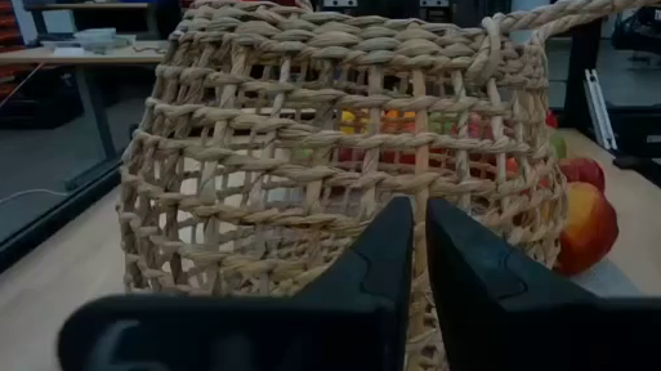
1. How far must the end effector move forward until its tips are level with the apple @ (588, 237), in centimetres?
About 20.8 cm.
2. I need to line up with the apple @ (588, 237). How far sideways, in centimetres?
15.9 cm to the right.
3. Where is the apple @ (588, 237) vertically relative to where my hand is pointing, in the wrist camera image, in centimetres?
13.7 cm down.
